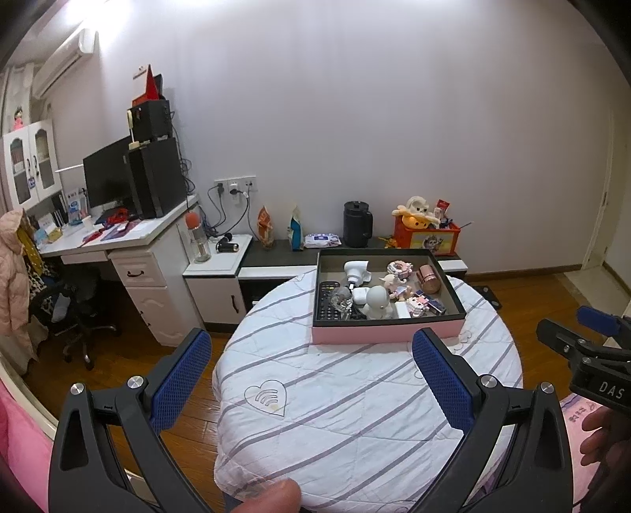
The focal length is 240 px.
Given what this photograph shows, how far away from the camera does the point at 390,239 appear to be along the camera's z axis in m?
1.338

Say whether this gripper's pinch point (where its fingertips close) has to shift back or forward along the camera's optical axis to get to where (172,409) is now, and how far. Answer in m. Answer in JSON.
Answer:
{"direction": "back", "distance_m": 0.065}

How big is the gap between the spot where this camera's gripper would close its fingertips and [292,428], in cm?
24.9

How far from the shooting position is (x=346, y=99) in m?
1.018

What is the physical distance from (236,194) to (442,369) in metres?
1.342

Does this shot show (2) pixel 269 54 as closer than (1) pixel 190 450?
No

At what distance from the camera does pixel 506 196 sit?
1206 millimetres

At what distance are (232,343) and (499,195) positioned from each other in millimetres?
1719

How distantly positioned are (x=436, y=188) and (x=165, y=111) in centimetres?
154.4

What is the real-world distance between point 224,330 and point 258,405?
1125 millimetres

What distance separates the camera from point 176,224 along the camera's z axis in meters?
1.073

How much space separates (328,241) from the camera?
1316 mm

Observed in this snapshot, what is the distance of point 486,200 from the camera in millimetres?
1239

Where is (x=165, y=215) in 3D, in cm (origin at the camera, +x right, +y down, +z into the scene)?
(-69.7, -21.4, 101.6)

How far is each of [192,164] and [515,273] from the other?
254.0 centimetres

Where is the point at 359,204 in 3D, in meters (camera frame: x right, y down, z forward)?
(0.262, -0.288, 1.238)

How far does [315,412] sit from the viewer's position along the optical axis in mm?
299

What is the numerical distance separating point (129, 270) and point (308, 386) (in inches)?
40.45

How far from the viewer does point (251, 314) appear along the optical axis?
48.8cm

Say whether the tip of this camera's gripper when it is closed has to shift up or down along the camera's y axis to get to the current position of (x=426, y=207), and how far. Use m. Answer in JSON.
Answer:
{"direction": "up", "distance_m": 0.284}

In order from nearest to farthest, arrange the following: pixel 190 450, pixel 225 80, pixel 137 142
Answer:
pixel 190 450
pixel 137 142
pixel 225 80

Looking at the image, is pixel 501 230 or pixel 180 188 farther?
pixel 501 230

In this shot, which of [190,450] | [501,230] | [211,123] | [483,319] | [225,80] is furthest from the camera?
[501,230]

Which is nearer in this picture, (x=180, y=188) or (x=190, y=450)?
(x=190, y=450)

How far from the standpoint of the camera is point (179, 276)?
108.3cm

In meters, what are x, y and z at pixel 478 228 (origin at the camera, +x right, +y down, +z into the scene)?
(1.133, -0.210, 1.344)

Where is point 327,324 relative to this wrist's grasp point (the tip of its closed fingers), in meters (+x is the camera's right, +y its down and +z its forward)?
(0.029, 0.071, 0.256)
